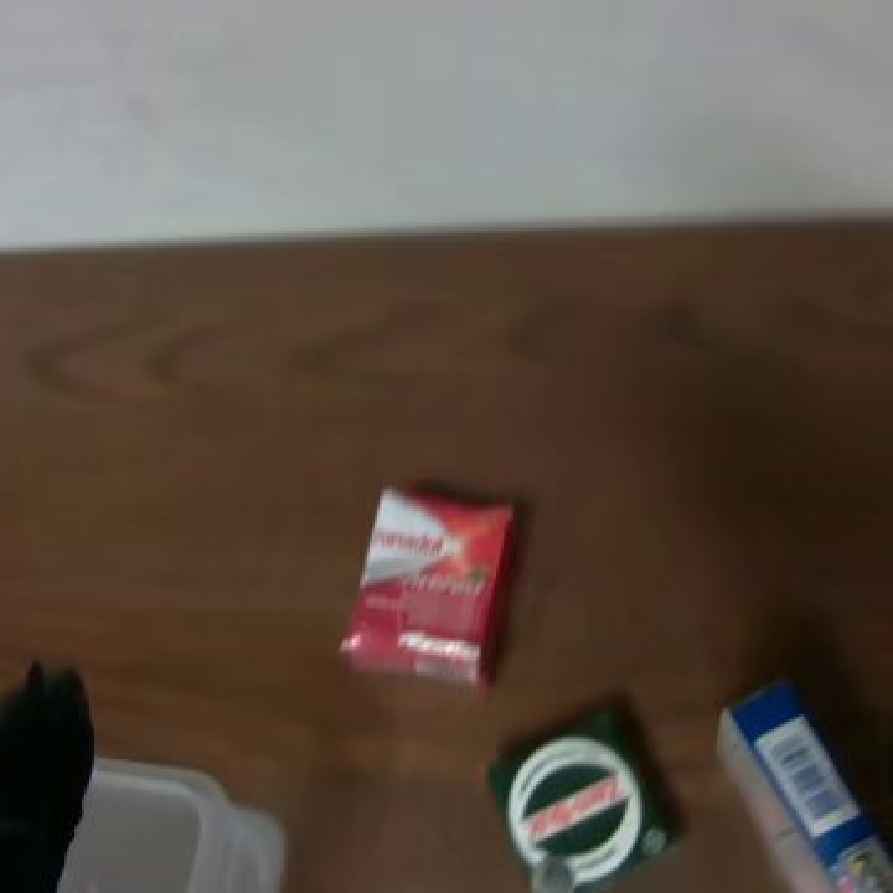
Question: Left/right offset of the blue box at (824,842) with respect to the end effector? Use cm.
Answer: Maybe 10.9 cm right.

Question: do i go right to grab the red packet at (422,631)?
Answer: No.

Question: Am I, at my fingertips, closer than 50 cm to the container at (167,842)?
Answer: Yes.

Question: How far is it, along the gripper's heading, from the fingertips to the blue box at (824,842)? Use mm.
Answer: Close to 111 mm.

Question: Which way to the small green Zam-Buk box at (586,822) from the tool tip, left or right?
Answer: Right for the small green Zam-Buk box at (586,822).

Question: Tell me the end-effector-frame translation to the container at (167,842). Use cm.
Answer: The hand-frame displacement from the fingertips to the container at (167,842) is 15.7 cm left, 26.6 cm down and 19.9 cm forward.

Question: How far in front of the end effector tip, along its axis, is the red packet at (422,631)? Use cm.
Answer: Something like 24.1 cm.

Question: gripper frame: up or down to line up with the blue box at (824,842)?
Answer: In the gripper's own frame, the vertical direction toward the blue box at (824,842) is down.

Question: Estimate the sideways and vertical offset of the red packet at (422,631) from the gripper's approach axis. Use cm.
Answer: It's 3.3 cm left and 17.0 cm down in the gripper's frame.

